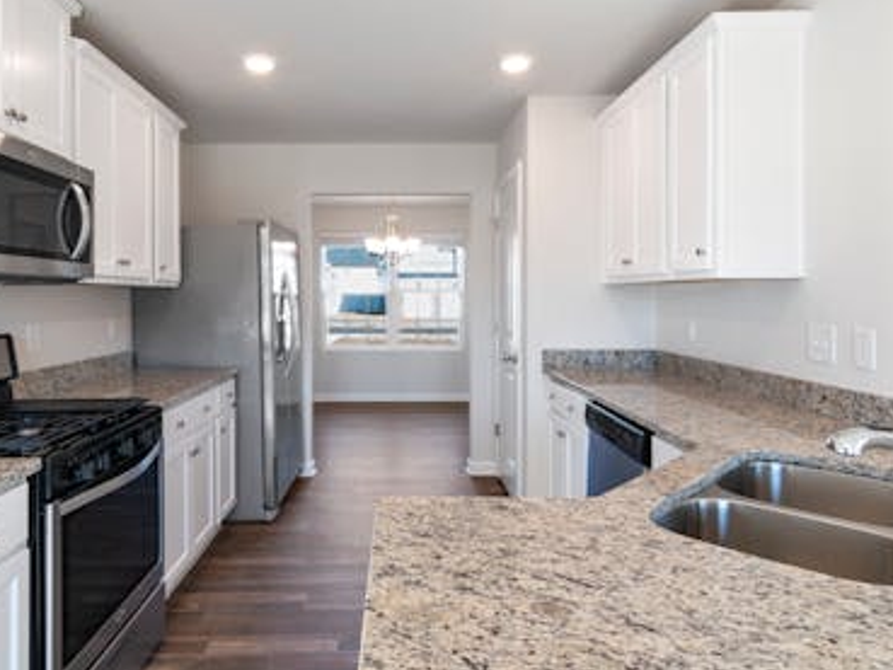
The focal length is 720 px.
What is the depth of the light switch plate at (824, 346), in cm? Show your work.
Edges: (822, 323), (822, 363)
Physical size ~ 13.8 cm
Size in the image = 363 - 323 = 40 px
Depth = focal length * physical size / size in the image = 720 * 13.8 / 40 = 248.4 cm
